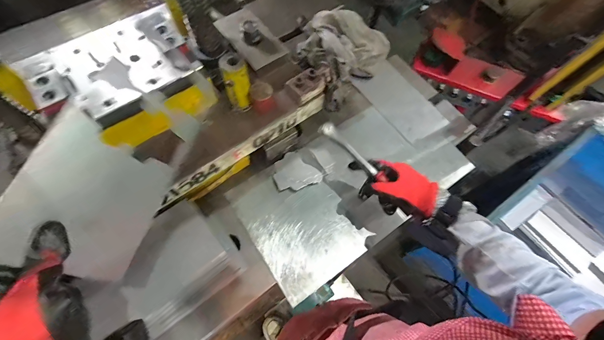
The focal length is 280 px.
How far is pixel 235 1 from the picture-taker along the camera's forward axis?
632 mm

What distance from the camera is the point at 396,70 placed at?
0.724 meters

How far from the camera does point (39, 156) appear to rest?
22.0cm

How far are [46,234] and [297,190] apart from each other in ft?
1.320

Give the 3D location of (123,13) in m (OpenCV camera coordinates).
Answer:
(-0.685, -0.598, 1.066)

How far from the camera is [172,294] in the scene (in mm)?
463

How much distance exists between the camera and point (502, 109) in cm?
108.2

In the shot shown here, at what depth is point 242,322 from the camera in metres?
1.158

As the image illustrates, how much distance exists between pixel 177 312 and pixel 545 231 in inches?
57.89

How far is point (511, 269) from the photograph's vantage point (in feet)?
1.188

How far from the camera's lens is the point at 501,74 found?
39.73 inches

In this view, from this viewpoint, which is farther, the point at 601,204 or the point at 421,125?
the point at 601,204

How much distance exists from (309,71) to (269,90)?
0.265 feet

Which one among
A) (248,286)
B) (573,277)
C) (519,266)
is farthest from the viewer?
(573,277)

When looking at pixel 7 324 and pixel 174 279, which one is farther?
pixel 174 279

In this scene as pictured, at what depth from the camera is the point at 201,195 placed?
0.532 metres

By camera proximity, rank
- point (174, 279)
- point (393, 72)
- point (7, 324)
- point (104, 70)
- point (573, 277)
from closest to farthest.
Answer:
point (7, 324) < point (104, 70) < point (174, 279) < point (393, 72) < point (573, 277)

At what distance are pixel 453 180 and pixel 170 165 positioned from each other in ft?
1.871

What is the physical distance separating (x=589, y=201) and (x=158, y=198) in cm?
174.7

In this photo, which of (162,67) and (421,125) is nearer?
(162,67)

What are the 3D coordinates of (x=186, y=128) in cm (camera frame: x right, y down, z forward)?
(-14.1, -5.1, 33.8)

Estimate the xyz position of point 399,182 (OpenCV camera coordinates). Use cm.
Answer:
(15.4, 1.9, 43.9)

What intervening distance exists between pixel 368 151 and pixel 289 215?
0.237 metres
